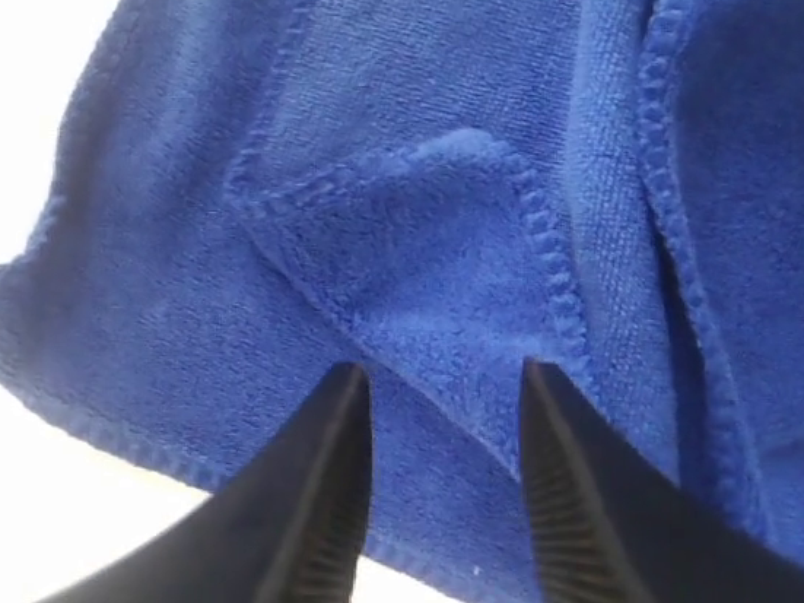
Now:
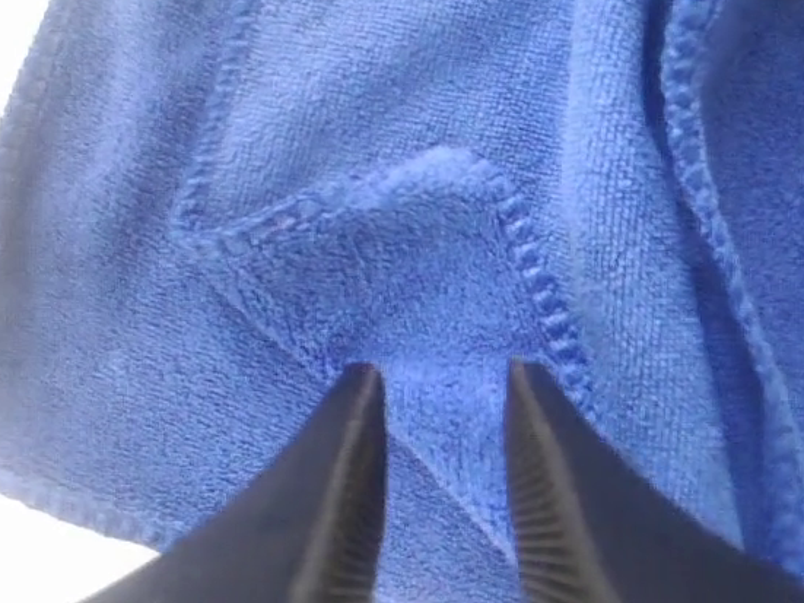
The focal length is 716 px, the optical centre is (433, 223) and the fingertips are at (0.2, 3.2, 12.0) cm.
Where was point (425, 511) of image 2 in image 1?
[426, 463]
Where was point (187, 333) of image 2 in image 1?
[226, 288]
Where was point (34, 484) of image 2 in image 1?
[78, 412]
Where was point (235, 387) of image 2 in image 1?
[265, 339]
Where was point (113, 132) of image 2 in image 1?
[176, 103]
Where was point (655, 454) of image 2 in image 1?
[635, 408]
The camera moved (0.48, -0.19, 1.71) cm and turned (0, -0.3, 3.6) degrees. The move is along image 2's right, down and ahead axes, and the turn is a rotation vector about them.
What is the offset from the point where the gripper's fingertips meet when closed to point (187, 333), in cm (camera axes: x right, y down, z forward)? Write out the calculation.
Same point in image 1: (226, 288)
Lens distortion: small
Corrected for the turn = (226, 288) rotated by (0, 0.3, -3.6) degrees = (235, 301)
Shift in x = 235 - 187 = 48 px
Pixels from centre = 235 - 433 = -198 px
Depth = (focal length * move right - pixels from centre * move ahead) / shift = (716 * 0.48 - (-198) * 1.71) / 48 = (343.68 - (-338.58)) / 48 = 682.26 / 48 = 14.2 cm
Right of the camera = (x - centre x) * depth / focal length = (187 - 433) * 14.2 / 716 = -4.9 cm
Down from the camera = (y - centre y) * depth / focal length = (333 - 223) * 14.2 / 716 = 2.2 cm
Offset = (right, down, depth) - fingertips = (-4.9, 2.2, 14.2) - (0.2, 3.2, 12.0) = (-5.1, -1.0, 2.2) cm
Between the fingers? no
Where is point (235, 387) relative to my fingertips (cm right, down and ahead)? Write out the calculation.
Same point in image 1: (265, 339)
Lens distortion: small
Corrected for the turn = (265, 339) rotated by (0, 0.3, -3.6) degrees = (277, 349)
Shift in x = 277 - 235 = 42 px
Pixels from centre = 277 - 433 = -156 px
Depth = (focal length * move right - pixels from centre * move ahead) / shift = (716 * 0.48 - (-156) * 1.71) / 42 = (343.68 - (-266.76)) / 42 = 610.44 / 42 = 14.5 cm
Right of the camera = (x - centre x) * depth / focal length = (235 - 433) * 14.5 / 716 = -4.0 cm
Down from the camera = (y - centre y) * depth / focal length = (387 - 223) * 14.5 / 716 = 3.3 cm
Offset = (right, down, depth) - fingertips = (-4.0, 3.3, 14.5) - (0.2, 3.2, 12.0) = (-4.2, 0.1, 2.5) cm
Between the fingers? no
